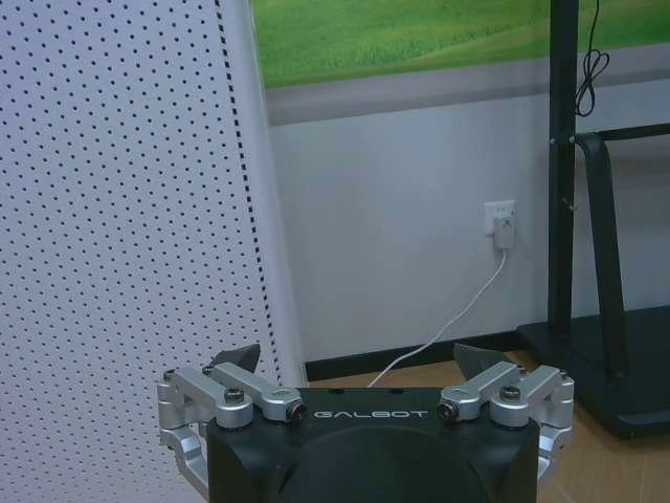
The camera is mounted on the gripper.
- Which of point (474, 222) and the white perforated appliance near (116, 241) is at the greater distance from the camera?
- Point (474, 222).
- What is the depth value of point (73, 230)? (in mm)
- Around 533 millimeters.
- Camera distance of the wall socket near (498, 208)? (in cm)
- Around 108 centimeters.
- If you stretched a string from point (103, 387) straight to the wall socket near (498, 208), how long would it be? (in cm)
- Around 96 centimeters.
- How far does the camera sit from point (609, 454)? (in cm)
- Around 78 centimeters.
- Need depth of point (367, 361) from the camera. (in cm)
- Around 115 centimeters.
